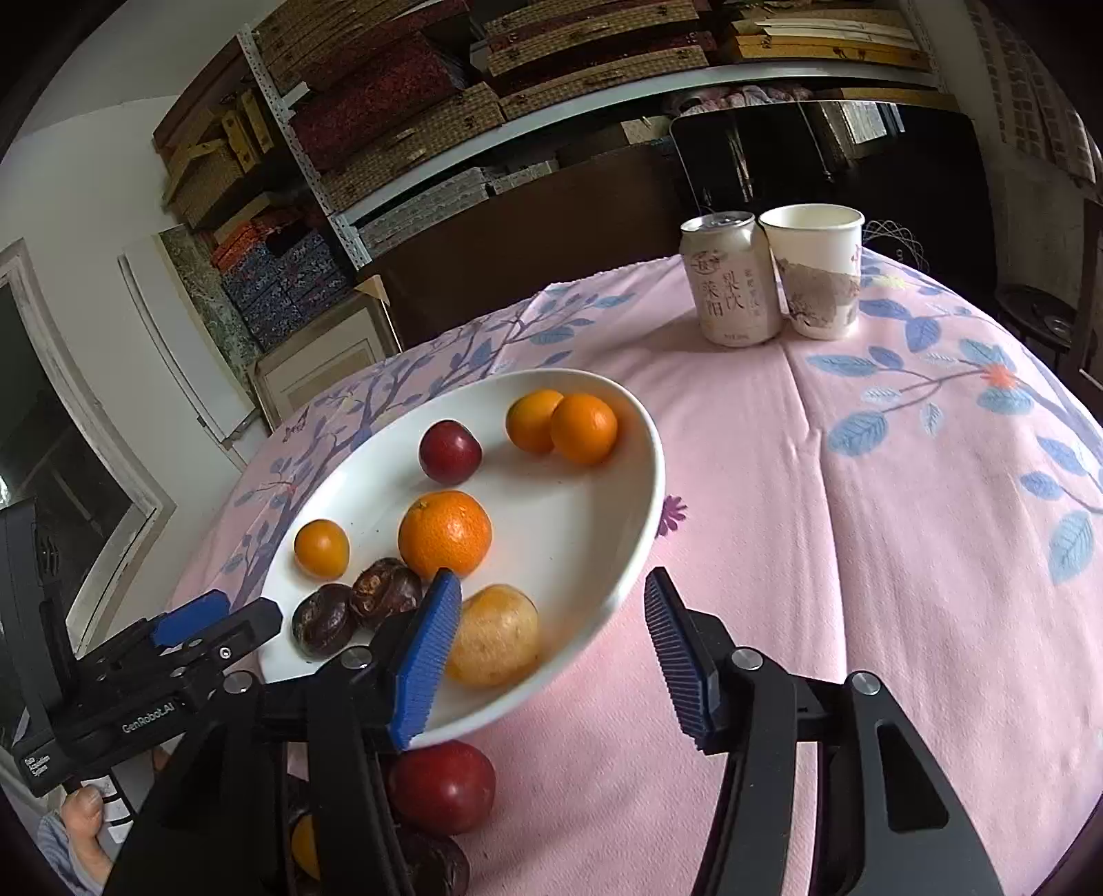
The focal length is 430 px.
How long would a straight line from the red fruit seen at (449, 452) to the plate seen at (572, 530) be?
9.5 cm

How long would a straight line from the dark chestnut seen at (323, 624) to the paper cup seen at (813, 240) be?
34.7 cm

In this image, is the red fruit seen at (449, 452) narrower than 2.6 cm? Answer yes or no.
No

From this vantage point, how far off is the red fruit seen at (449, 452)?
25.2 cm

